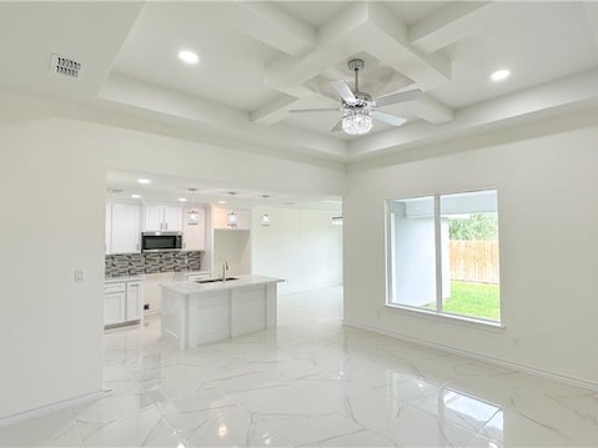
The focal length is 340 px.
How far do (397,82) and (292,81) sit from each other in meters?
1.00

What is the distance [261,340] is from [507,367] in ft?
11.2

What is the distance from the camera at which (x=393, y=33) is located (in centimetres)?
240

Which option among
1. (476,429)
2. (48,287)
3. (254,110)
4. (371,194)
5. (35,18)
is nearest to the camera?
(35,18)

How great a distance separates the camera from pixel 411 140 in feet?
15.4

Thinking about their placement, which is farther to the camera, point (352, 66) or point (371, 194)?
point (371, 194)

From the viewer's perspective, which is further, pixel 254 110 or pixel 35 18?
pixel 254 110

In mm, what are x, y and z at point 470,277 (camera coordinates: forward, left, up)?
(4489, -2357, -736)

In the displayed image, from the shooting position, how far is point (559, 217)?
354cm

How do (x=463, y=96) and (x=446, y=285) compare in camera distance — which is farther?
(x=446, y=285)

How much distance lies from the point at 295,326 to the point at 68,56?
4945mm

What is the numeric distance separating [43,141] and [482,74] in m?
4.24

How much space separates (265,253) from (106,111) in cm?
620

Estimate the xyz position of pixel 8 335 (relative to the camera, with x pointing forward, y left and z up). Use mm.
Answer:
(3156, 2493, -960)

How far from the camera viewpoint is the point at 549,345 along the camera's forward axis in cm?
358

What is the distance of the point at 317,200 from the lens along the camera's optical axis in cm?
748

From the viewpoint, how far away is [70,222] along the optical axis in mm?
3467

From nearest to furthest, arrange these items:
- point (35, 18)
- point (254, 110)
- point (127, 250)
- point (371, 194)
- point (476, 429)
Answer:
point (35, 18), point (476, 429), point (254, 110), point (371, 194), point (127, 250)

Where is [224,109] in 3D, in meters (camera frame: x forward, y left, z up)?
(4.24, 0.90, 1.40)

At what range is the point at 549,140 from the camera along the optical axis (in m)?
3.62

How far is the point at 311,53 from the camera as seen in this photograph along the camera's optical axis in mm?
2654

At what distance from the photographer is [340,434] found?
2.70m

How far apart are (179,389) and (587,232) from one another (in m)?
4.57
